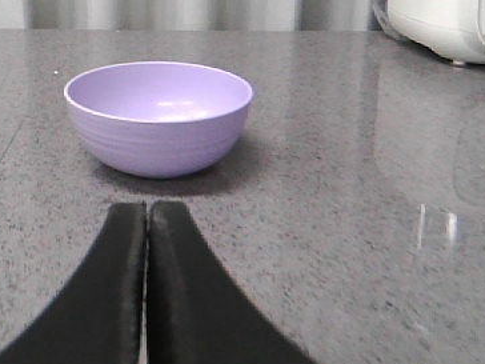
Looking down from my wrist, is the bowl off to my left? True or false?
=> False.
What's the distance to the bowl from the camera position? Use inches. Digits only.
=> 16.0
